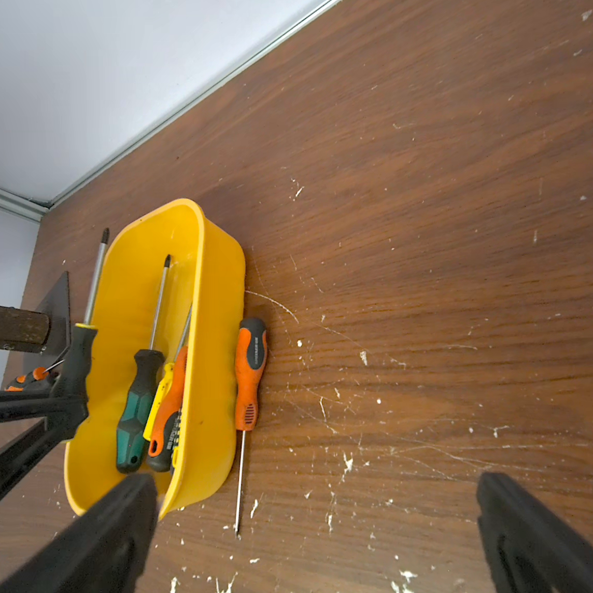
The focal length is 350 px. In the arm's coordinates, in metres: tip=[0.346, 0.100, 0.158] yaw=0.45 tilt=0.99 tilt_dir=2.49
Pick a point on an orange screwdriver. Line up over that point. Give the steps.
Orange screwdriver: at (250, 371)
Going straight down, the gripper lands at: (441, 469)
Offset right in the image ≈ -0.135 m
Offset up in the image ≈ 0.062 m
Image right, in the arm's axes = (cos(yaw), sin(yaw)) = (cos(0.45), sin(0.45)) = (0.900, 0.435)
Image up, in the arm's axes = (-sin(yaw), cos(yaw)) = (-0.435, 0.900)
Move = offset right · image right + offset up · image up = -0.135 · (0.900, 0.435) + 0.062 · (-0.435, 0.900) = (-0.148, -0.003) m
Goal = tip + move = (0.346, 0.100) + (-0.148, -0.003) = (0.198, 0.097) m
Distance to move = √((-0.148)² + (-0.003)²) = 0.148 m
Lined up before moving (within 0.02 m)? 0.148 ≥ 0.02, so no
